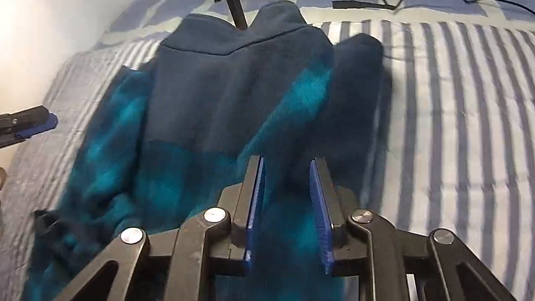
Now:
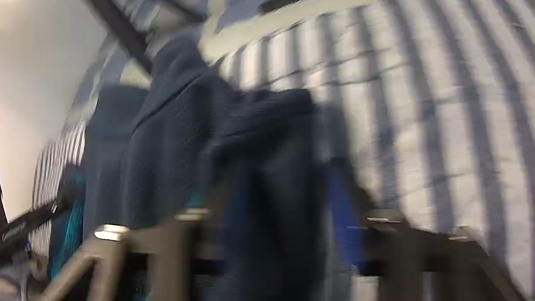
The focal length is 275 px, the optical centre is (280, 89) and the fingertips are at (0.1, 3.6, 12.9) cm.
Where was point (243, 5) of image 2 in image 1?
out of view
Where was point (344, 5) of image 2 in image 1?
[395, 20]
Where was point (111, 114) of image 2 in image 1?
[201, 35]
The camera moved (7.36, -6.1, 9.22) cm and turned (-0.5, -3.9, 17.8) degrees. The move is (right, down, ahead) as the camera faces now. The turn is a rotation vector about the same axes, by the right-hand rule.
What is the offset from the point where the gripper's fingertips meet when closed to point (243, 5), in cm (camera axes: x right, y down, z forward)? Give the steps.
Match in image 1: out of view, so can't triangulate
Depth by eye ≈ 26.6 cm
Right of the camera ≈ -3.7 cm
Down from the camera ≈ -8.5 cm
From the fingertips = (right, down, depth) - fingertips = (-3.7, -8.5, 26.6) - (0.1, 3.6, 12.9) = (-3.8, -12.1, 13.7) cm
Between the fingers? no
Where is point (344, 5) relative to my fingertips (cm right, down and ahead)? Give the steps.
Match in image 1: (395, 20)
Lens distortion: too large to triangulate
Depth by eye ≈ 18.8 cm
Right of the camera ≈ 4.6 cm
Down from the camera ≈ -6.0 cm
From the fingertips = (right, down, depth) - fingertips = (4.6, -6.0, 18.8) - (0.1, 3.6, 12.9) = (4.5, -9.6, 5.9) cm
Between the fingers? no
